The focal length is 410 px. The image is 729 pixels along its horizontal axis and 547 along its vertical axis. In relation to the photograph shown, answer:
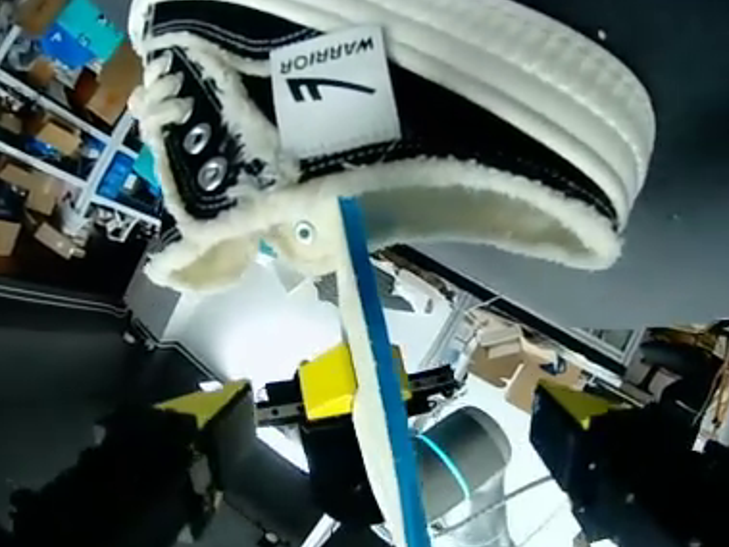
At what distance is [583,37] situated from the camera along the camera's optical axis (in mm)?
86

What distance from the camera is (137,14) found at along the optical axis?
14.4 cm

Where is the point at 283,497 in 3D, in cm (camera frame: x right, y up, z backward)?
(-75.0, -205.0, -323.6)

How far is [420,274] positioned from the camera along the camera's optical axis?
1.47m

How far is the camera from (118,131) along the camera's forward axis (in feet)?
7.97

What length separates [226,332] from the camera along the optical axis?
12.448ft

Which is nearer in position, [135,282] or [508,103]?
[508,103]

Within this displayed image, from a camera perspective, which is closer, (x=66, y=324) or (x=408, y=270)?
(x=408, y=270)

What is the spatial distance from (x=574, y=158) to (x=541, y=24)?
39 mm

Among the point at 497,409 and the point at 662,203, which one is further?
the point at 497,409

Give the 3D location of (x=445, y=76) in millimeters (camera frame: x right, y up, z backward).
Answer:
(21, 52, -96)

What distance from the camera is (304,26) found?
4.13 inches

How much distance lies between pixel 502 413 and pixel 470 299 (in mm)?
1907

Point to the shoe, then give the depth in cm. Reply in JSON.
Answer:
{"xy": [401, 118], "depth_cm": 10.2}

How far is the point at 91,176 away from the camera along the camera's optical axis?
97.35 inches

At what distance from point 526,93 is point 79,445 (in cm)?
387.7

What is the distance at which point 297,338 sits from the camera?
3578mm

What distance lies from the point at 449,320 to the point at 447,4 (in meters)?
1.33
